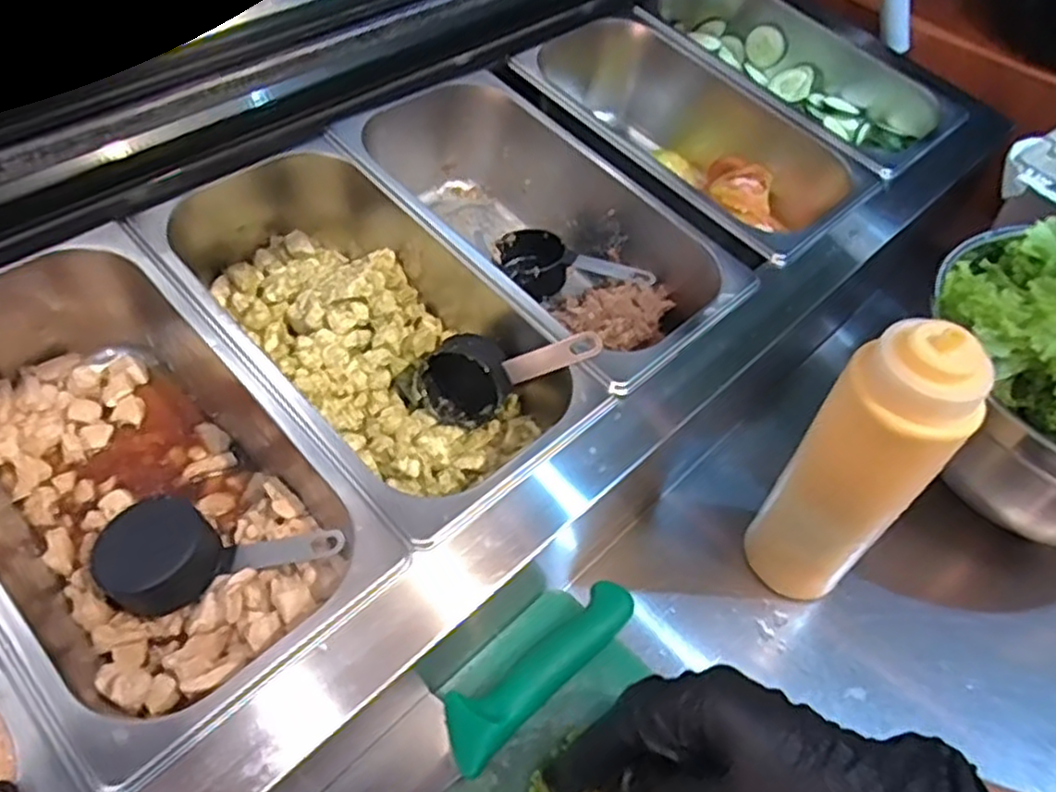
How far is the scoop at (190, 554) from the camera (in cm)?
42.6
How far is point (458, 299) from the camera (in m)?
0.456
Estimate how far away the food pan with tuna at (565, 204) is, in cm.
59.4
